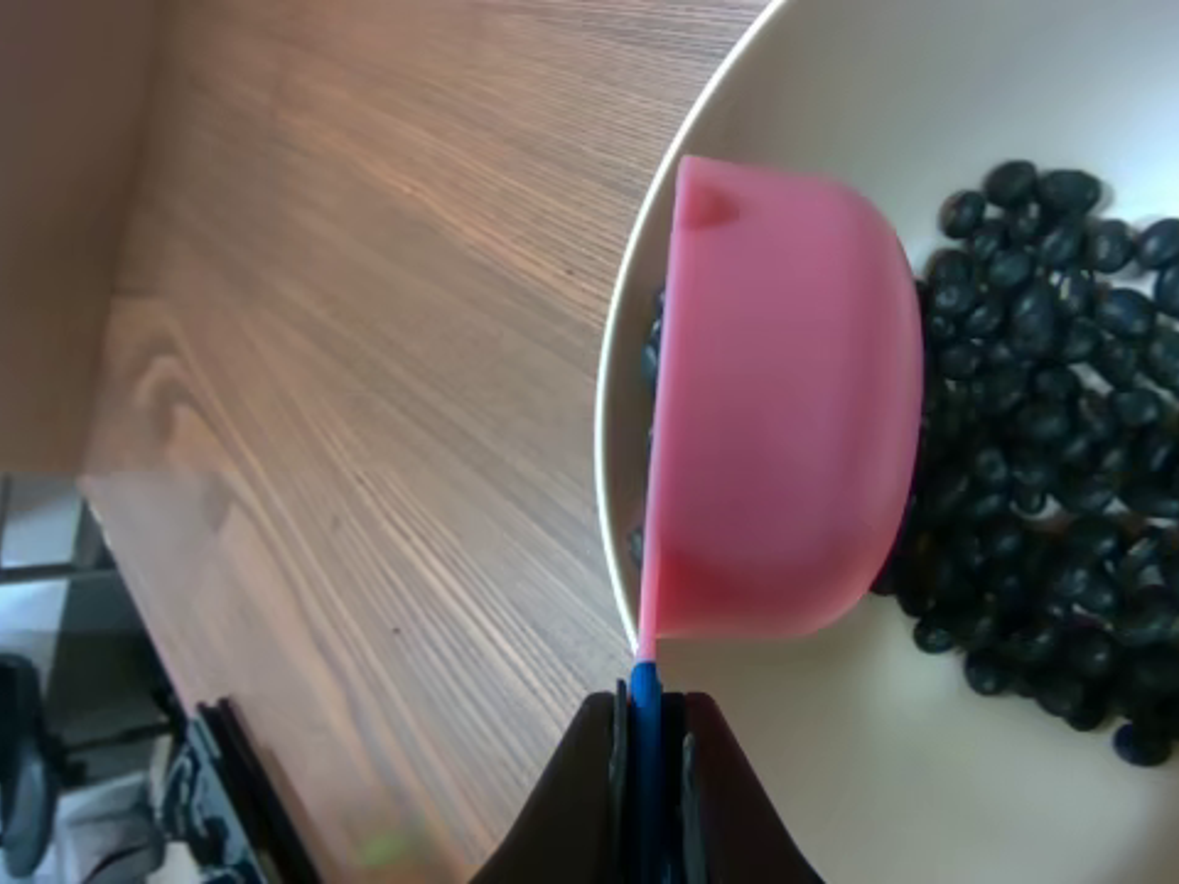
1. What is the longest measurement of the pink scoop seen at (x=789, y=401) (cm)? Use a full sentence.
Tip to tip, the pink scoop seen at (x=789, y=401) measures about 6.0 centimetres.
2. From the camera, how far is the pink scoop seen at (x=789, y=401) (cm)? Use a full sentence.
The distance from the camera to the pink scoop seen at (x=789, y=401) is 9.4 centimetres.
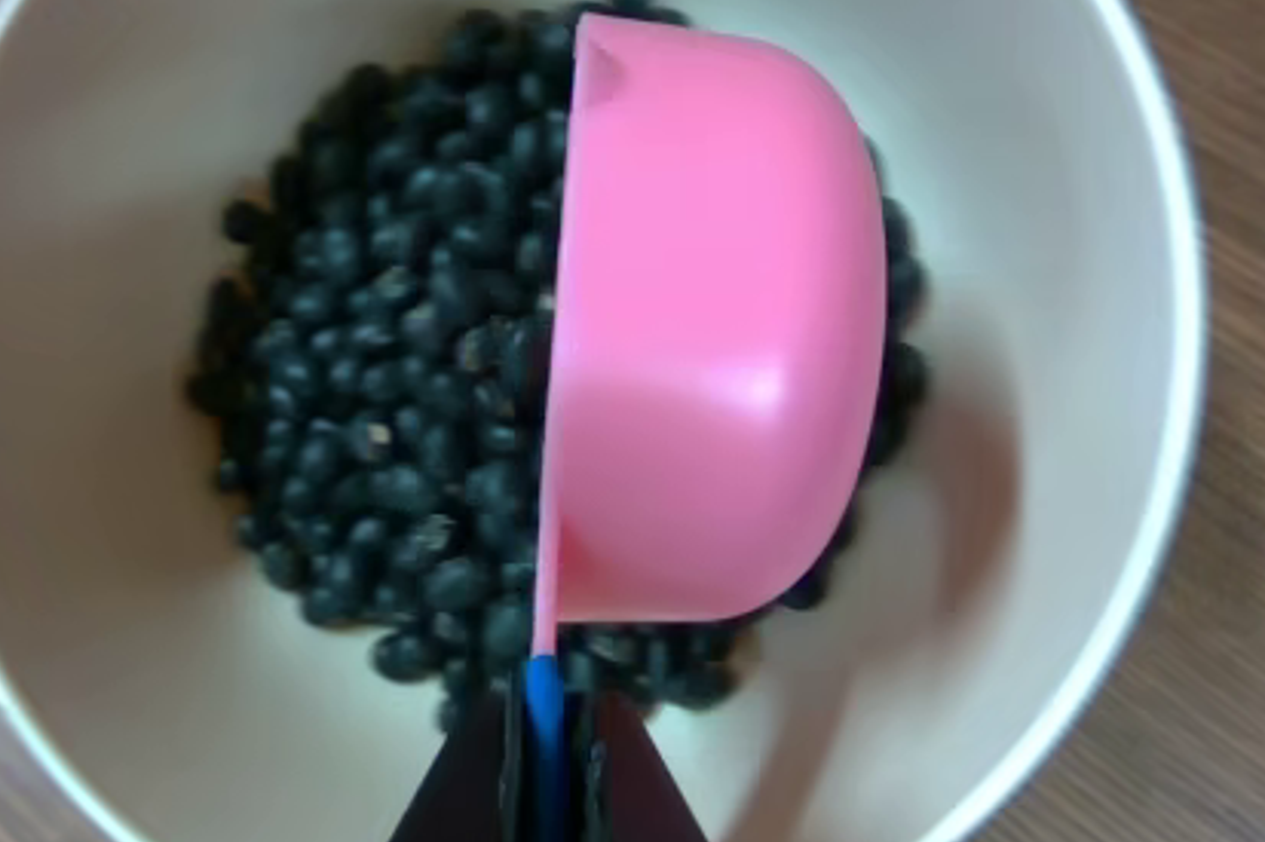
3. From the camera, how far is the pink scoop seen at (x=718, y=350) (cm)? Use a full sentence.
The distance from the camera to the pink scoop seen at (x=718, y=350) is 9.1 centimetres.
